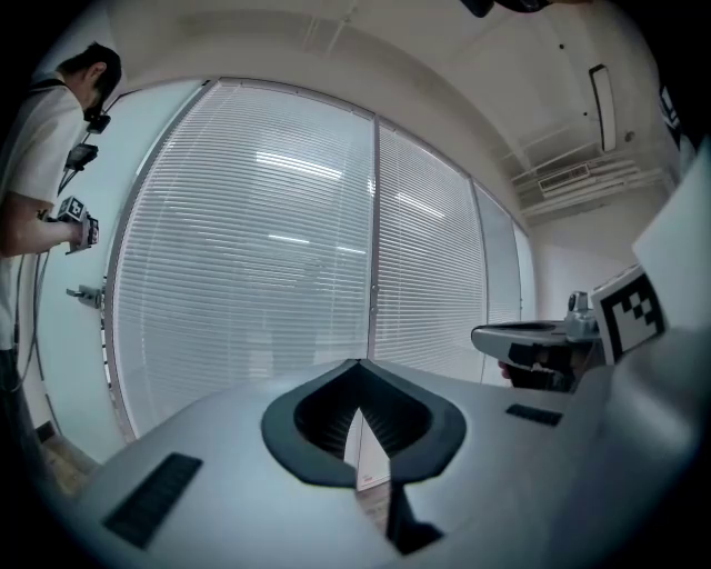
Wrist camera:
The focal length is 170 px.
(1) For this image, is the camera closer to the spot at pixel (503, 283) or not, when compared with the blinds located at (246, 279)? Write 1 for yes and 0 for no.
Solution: 0
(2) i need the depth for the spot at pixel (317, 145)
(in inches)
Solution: That's 25.9 in.
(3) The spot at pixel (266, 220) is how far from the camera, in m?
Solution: I'd say 0.552 m.
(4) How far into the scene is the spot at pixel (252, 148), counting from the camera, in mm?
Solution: Looks like 534 mm.
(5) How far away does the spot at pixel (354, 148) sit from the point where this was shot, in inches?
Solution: 29.0 in from the camera.
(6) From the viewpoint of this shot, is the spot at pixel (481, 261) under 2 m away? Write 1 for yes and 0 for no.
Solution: 1
